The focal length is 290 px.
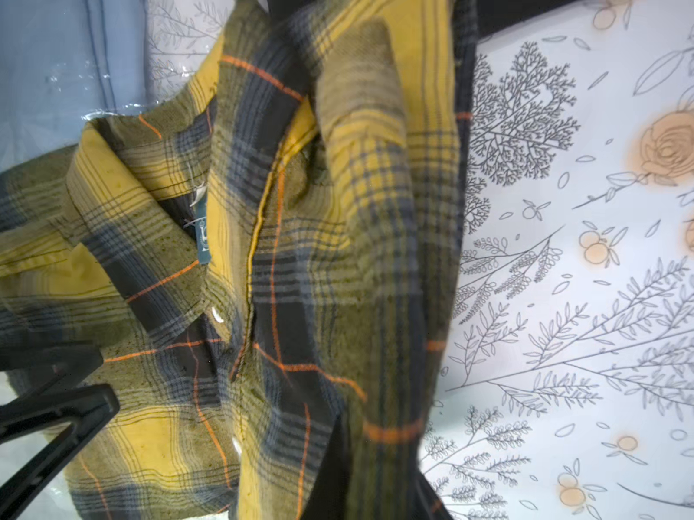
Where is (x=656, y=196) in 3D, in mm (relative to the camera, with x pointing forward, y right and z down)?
(128, 142, -27)

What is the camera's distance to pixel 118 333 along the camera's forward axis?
0.184 meters

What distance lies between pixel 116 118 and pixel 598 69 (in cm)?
24.8

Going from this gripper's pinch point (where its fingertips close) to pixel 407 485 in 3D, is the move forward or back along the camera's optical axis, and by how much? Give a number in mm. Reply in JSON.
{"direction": "back", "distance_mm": 31}

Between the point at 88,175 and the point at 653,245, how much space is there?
0.289 m

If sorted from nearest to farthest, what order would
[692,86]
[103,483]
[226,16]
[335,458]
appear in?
[335,458]
[692,86]
[226,16]
[103,483]

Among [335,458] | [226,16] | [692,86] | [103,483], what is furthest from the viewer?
[103,483]

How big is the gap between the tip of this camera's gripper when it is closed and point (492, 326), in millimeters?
101

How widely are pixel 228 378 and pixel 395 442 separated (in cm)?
13.0

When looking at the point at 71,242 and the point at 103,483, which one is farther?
the point at 103,483

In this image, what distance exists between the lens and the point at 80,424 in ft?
0.432

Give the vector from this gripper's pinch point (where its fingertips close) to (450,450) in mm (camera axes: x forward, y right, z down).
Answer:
(82, 60, 58)

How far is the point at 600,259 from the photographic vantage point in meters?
0.138

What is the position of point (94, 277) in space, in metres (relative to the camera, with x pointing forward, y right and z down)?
(0.186, -0.156, 0.010)

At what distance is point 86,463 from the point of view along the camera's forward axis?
0.207m

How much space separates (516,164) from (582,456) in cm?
15.3

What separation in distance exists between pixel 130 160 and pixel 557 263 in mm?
235

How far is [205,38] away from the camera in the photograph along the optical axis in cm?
17.9

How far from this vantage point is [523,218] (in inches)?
5.72

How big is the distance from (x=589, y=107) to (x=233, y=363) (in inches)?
8.27

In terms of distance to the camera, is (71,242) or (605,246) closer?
(605,246)

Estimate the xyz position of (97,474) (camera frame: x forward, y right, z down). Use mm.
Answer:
(208, -172, 139)

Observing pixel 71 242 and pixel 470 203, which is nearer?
pixel 470 203

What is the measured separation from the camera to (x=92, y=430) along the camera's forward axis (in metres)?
0.136

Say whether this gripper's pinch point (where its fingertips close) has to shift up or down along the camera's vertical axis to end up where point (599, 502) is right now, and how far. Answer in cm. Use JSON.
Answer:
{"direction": "down", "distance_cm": 7.5}

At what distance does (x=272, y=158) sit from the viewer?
0.111 metres

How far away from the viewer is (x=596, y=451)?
15.2 centimetres
